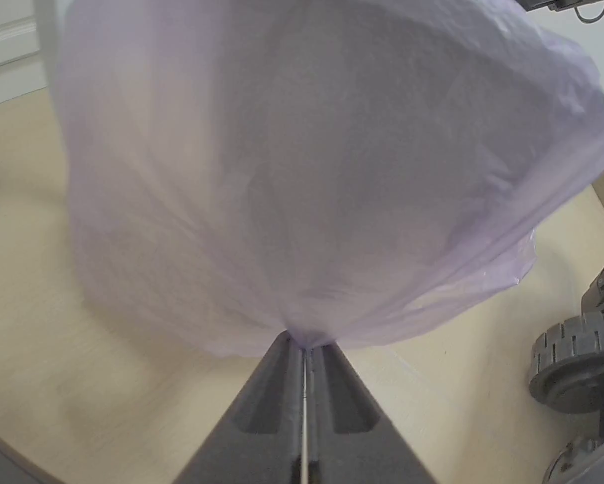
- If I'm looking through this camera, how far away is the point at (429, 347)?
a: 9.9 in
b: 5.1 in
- a: 9.9 in
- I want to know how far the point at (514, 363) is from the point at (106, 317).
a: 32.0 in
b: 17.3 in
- b: 17.3 in
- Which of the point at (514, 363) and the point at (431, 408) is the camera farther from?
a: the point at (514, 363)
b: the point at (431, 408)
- a: the point at (514, 363)
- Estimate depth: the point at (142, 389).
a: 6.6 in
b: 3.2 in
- a: 6.6 in
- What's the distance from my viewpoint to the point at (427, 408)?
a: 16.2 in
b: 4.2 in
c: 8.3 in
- c: 8.3 in
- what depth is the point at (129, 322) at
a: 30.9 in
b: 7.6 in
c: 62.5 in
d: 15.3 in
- b: 7.6 in
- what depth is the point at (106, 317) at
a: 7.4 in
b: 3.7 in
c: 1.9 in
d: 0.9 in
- a: 7.4 in
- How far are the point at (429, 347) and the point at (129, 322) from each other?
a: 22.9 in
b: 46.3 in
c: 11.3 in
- c: 11.3 in
